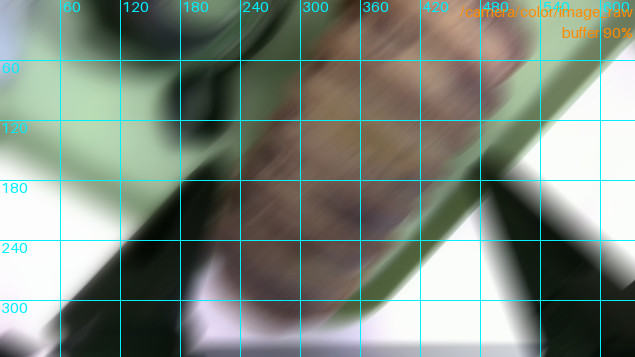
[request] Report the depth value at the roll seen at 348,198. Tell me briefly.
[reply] The roll seen at 348,198 sits 0.105 m from the camera.
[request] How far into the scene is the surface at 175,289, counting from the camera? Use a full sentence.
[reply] Relative to the camera, the surface at 175,289 sits at a depth of 0.078 m.
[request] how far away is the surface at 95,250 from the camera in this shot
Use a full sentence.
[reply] Along the camera's viewing axis, the surface at 95,250 is 0.173 m out.
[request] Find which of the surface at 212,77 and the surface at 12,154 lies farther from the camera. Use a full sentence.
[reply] Between the surface at 12,154 and the surface at 212,77, the one that lies farther from the camera is the surface at 12,154.
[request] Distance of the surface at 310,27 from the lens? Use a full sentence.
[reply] From the viewpoint of this photo, the surface at 310,27 is 0.127 m away.
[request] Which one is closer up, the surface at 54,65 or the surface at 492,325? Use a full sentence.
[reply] In the depth comparison of the surface at 54,65 and the surface at 492,325, the closer one is the surface at 54,65.
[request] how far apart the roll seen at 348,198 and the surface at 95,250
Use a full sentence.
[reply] The direct distance between the roll seen at 348,198 and the surface at 95,250 works out to 0.150 m.
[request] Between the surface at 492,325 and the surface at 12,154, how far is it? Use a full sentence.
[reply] The 3D distance between the surface at 12,154 and the surface at 492,325 comes to 0.249 m.
